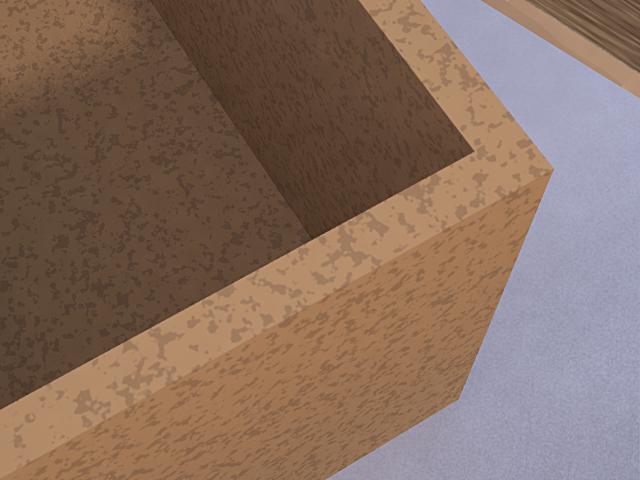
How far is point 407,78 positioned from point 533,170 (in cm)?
2.8

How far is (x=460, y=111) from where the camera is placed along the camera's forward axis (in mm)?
200

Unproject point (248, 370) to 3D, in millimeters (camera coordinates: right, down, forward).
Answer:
(-12, 21, 193)

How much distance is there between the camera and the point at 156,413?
0.185 m

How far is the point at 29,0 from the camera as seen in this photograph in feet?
1.149

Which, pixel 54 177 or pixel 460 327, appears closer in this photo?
pixel 460 327

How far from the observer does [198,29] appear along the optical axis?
0.317 meters

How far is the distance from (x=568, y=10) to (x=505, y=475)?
1.078 meters

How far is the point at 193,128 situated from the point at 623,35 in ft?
3.418

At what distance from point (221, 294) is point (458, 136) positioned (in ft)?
0.160

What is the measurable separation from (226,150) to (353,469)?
0.095 m

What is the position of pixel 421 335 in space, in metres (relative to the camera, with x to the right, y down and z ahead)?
(0.020, 0.019, 0.234)

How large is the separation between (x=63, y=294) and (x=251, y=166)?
0.202 ft

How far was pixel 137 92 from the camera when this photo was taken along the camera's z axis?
0.337 metres

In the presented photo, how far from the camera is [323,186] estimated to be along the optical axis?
0.284 m

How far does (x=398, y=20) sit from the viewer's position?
8.17 inches

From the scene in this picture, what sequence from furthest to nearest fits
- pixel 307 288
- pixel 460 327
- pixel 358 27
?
pixel 460 327 > pixel 358 27 > pixel 307 288

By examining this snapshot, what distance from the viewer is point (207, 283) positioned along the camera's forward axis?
1.024 feet

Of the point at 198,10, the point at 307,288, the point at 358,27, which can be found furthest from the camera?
the point at 198,10

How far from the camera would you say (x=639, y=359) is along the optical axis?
1.015ft

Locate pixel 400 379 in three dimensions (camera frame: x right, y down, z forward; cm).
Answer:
(1.7, 3.0, 25.3)

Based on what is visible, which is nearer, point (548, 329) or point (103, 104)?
point (548, 329)
